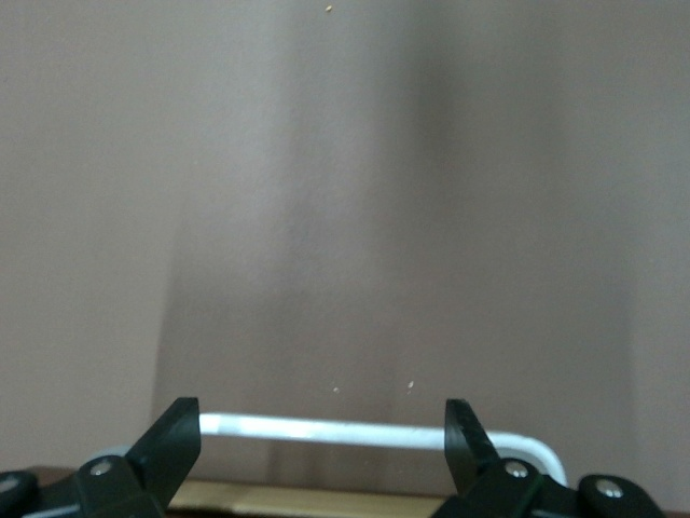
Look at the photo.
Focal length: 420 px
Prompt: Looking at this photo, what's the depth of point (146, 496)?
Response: 0.087 meters

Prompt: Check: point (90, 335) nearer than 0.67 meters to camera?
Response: Yep

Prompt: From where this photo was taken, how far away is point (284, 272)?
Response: 0.323 meters

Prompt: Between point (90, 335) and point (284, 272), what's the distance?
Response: 0.158 meters

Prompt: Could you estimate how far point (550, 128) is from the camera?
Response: 0.336 meters

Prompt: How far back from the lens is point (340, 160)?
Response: 0.337 meters

